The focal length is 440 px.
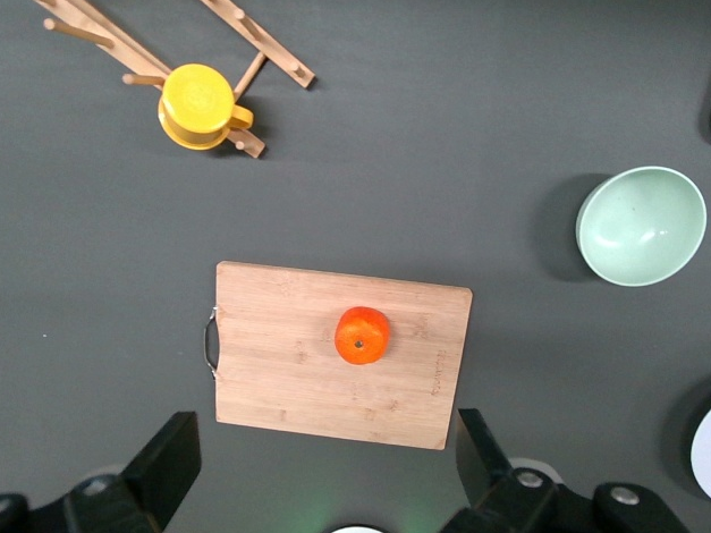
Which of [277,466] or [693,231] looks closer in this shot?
[693,231]

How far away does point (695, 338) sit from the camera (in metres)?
0.562

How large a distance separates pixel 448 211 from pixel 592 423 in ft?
1.188

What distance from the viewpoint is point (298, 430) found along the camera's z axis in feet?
2.052

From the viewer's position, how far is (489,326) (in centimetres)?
57.7

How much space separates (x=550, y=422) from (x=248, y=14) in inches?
25.65

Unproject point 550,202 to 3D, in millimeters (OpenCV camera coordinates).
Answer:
(238, -78, 533)

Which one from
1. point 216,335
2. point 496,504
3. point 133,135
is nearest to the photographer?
point 496,504

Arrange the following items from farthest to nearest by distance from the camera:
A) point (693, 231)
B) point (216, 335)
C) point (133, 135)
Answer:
point (216, 335) > point (133, 135) > point (693, 231)

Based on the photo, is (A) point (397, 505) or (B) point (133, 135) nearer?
(B) point (133, 135)

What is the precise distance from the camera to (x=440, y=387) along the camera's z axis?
59.1 cm

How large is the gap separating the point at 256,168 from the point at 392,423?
38.9 cm

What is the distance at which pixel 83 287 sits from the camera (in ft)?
1.983

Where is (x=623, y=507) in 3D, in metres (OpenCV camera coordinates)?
(0.057, 0.051, 0.091)

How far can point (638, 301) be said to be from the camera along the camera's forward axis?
555 millimetres

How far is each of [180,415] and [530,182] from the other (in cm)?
49.4

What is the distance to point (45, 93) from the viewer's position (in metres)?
0.543

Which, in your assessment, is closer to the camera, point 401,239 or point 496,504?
point 496,504

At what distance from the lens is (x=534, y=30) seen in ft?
1.604

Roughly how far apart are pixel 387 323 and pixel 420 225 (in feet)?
0.428

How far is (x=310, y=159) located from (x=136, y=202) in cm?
23.5

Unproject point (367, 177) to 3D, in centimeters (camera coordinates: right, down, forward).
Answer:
(1.5, -10.9, 54.1)

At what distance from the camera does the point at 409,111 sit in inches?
20.43
